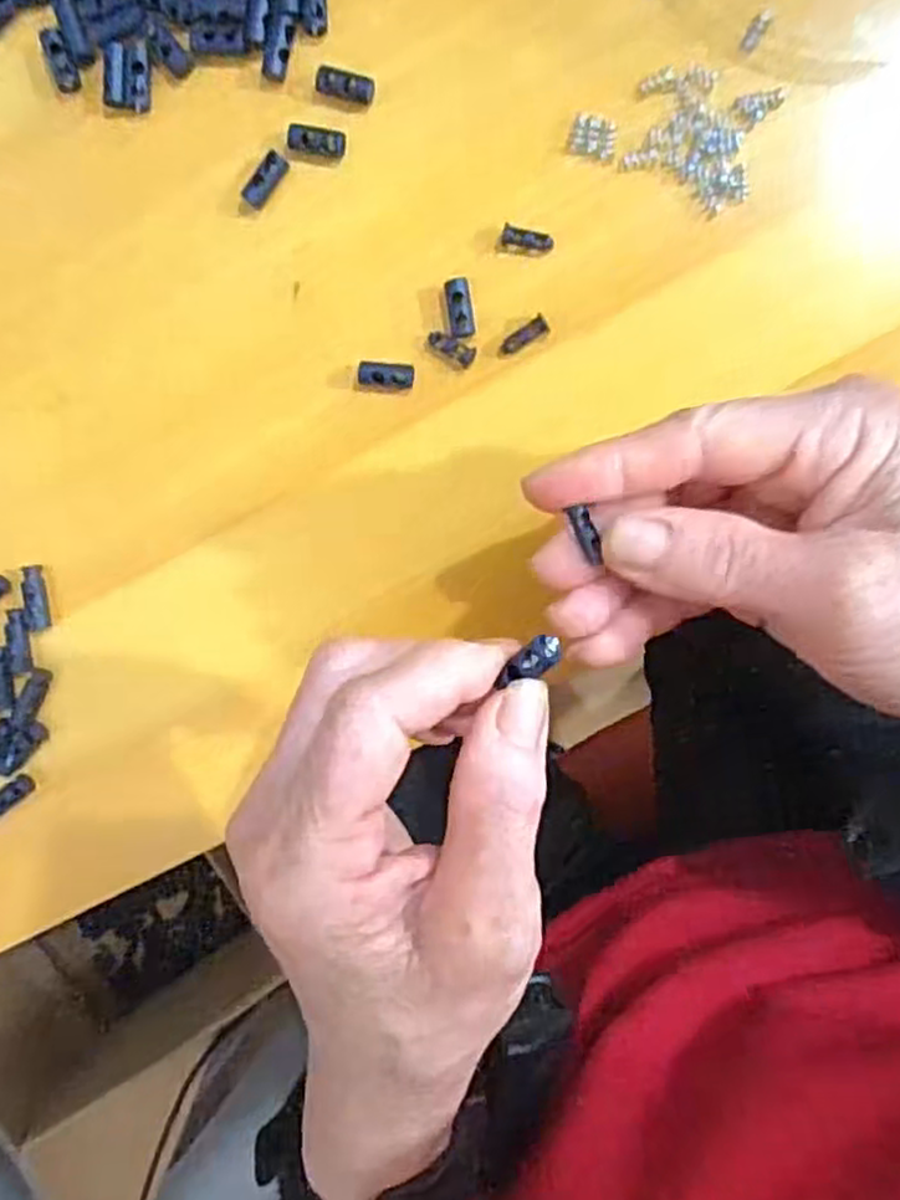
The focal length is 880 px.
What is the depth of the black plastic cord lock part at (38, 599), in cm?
31.9
